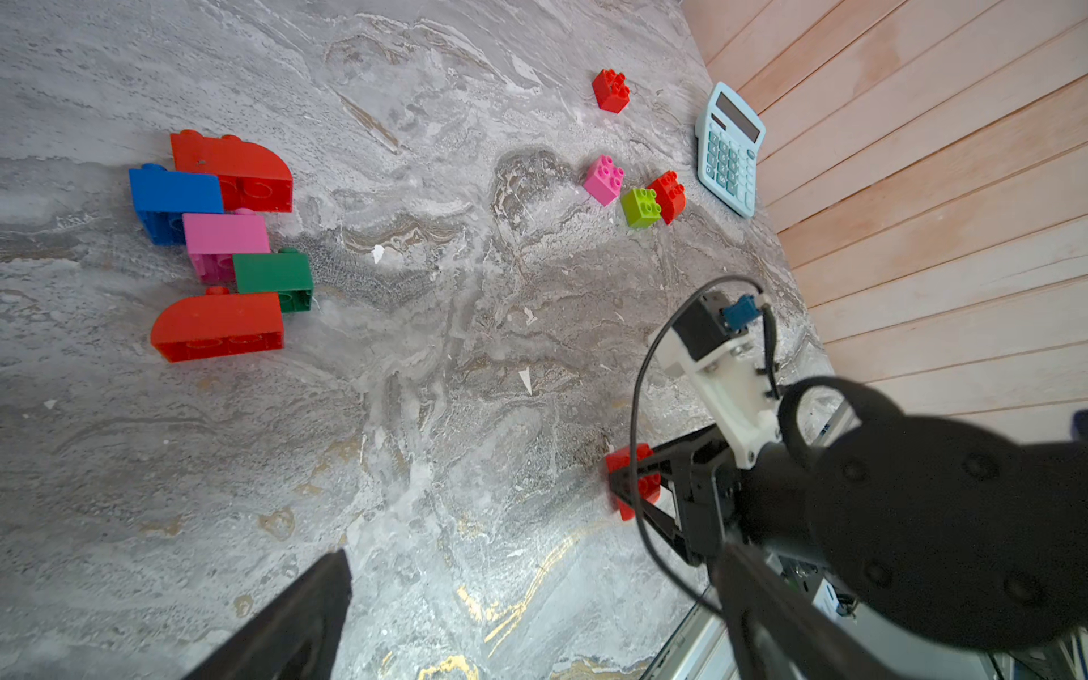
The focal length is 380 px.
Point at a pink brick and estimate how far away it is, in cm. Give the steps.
Position in the image: (221, 237)
Opposite edges: (223, 214), (232, 280)
Size in the image = sqrt((232 - 223)^2 + (280 - 214)^2) = 67 px
True size: about 3.2 cm
Depth = focal length * true size / size in the image = 380 * 3.2 / 67 = 18.1 cm
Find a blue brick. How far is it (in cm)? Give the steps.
Position in the image: (168, 194)
Opposite edges: (174, 171), (183, 243)
Size in the image = sqrt((183 - 174)^2 + (243 - 171)^2) = 73 px
True size: about 3.4 cm
Depth = focal length * true size / size in the image = 380 * 3.4 / 73 = 17.7 cm
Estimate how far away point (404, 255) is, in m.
0.260
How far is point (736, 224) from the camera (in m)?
0.536
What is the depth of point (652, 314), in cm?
38.6
